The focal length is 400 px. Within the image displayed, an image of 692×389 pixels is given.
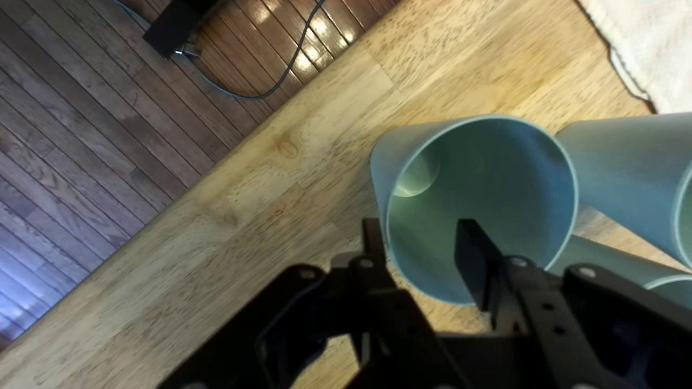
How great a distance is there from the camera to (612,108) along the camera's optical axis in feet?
1.009

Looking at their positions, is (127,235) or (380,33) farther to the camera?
(127,235)

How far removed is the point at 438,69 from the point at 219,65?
3.240 ft

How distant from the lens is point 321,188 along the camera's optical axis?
295 mm

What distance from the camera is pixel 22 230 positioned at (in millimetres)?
1192

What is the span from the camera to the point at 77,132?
1.132m

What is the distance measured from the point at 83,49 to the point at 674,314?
1.333 meters

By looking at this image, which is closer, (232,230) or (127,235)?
(232,230)

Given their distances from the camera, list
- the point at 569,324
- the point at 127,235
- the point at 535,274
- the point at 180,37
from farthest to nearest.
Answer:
the point at 127,235 > the point at 180,37 > the point at 535,274 > the point at 569,324

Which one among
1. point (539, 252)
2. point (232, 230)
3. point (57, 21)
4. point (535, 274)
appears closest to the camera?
point (535, 274)

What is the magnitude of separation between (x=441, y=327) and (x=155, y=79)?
108.9 centimetres

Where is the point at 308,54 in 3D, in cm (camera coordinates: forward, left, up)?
(114.7, 11.7, 41.5)

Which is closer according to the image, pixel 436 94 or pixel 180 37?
pixel 436 94

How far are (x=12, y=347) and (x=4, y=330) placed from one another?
131.9 cm

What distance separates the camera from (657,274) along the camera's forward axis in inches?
7.98

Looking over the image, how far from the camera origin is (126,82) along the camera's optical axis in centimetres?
111.0

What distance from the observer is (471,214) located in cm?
25.7

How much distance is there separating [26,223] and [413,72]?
1366 millimetres

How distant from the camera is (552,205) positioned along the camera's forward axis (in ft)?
0.648

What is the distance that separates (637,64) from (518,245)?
19.4cm

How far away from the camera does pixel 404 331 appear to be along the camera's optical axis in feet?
0.290

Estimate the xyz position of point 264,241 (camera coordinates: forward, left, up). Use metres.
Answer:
(0.301, 0.064, -0.034)

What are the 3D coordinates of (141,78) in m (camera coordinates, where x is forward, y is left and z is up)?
(1.111, 0.581, 0.333)
